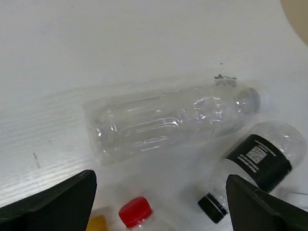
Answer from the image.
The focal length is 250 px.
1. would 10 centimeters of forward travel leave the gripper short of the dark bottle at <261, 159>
No.
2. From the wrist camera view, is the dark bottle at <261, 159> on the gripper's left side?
No.
